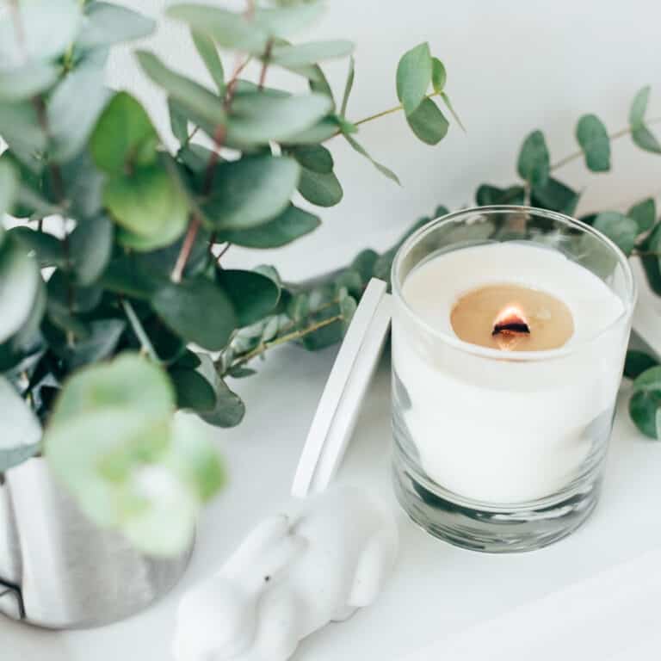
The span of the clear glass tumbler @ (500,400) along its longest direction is 12.2 centimetres.
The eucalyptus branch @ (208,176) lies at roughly 43.6 centimetres from the camera.
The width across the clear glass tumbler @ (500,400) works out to 7.9 centimetres.
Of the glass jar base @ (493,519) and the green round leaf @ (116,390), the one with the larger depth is the glass jar base.
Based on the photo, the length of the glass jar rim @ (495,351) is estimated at 8.6 centimetres.
